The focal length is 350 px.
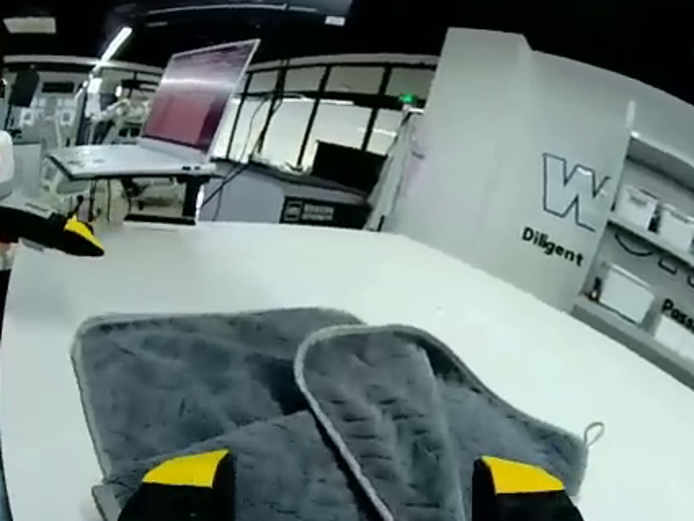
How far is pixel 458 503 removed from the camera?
150 millimetres

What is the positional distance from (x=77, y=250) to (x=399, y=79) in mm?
4221

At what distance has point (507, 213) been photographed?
255.6cm

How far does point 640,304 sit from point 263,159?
3415 mm

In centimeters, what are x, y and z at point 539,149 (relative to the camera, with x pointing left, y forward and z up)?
(-152.1, 236.9, 93.1)

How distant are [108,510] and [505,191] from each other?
2895 millimetres

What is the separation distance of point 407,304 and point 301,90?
510.0 cm

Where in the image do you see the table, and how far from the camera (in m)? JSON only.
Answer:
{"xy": [213, 280], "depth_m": 0.430}

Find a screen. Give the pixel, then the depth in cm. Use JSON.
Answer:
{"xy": [196, 92], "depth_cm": 57.7}

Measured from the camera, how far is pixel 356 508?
0.482 feet

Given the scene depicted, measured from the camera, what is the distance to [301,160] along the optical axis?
4788 millimetres

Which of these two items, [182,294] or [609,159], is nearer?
[182,294]

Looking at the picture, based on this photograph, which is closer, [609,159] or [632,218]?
[632,218]

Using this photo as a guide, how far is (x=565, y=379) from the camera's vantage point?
17.08 inches

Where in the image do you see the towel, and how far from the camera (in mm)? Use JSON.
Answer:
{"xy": [213, 386], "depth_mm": 231}

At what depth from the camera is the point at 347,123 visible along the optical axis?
168.19 inches

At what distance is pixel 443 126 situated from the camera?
273.1cm

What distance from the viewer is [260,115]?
5343mm

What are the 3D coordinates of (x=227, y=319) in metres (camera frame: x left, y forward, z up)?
(0.120, 0.332, -0.057)

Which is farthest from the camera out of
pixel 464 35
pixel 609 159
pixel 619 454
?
pixel 464 35
